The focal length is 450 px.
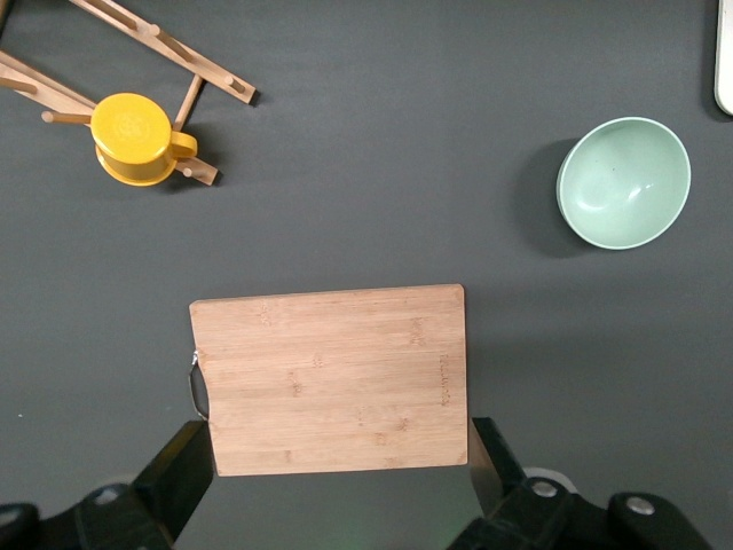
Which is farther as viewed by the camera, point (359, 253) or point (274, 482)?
point (274, 482)

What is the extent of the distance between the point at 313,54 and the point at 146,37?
0.17 metres

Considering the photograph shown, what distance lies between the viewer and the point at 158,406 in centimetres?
57.5

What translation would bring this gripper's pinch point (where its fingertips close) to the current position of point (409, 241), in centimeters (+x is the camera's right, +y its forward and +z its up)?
(5.7, 36.1, 10.8)

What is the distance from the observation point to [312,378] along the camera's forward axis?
55.2cm

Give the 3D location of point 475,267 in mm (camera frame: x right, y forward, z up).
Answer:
(126, 530, 15)

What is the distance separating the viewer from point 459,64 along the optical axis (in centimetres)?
48.3

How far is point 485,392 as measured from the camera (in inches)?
22.19

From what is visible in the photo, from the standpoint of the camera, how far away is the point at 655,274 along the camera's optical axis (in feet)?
1.73

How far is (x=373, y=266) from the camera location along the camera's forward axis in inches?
20.94

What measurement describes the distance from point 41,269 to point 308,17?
0.44 m

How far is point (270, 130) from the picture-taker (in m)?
0.50

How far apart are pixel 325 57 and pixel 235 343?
1.138 feet

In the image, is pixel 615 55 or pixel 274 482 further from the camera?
pixel 274 482

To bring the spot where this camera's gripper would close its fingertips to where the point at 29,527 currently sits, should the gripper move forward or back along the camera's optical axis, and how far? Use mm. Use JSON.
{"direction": "back", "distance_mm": 69}

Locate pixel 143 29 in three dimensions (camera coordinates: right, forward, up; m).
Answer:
(-0.206, 0.400, 0.228)

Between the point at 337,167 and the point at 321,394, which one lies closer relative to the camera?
the point at 337,167

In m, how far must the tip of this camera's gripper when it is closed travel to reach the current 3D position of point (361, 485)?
0.48

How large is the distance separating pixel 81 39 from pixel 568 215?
0.56 m

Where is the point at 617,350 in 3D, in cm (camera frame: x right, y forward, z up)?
(30.9, 54.9, -8.7)

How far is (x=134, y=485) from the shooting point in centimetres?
11.5

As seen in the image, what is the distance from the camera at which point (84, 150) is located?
1.672ft

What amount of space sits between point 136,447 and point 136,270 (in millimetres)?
242

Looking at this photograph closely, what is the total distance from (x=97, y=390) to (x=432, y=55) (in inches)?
22.85

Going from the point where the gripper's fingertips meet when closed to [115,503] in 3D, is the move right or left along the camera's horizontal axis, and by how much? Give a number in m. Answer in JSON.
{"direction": "left", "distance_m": 0.049}
